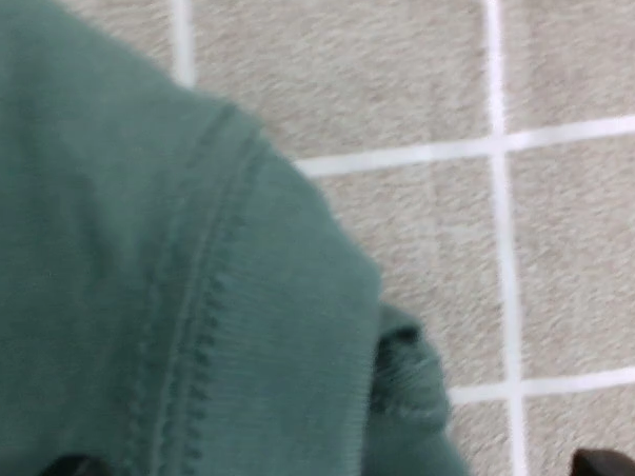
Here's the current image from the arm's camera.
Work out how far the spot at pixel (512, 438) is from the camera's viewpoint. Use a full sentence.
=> From where the picture was taken, the spot at pixel (512, 438) is about 15.3 cm away.
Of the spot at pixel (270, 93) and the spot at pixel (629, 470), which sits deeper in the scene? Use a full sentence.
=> From the camera's viewpoint, the farther of the spot at pixel (270, 93) and the spot at pixel (629, 470) is the spot at pixel (270, 93).
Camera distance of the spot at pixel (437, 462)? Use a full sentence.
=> Looking through the camera, the spot at pixel (437, 462) is about 15.2 cm away.
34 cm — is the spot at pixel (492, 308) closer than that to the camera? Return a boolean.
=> true
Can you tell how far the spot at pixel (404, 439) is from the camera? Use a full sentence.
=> Relative to the camera, the spot at pixel (404, 439) sits at a depth of 15.0 cm.
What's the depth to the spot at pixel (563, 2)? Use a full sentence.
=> Seen from the camera, the spot at pixel (563, 2) lies at a depth of 14.9 cm.
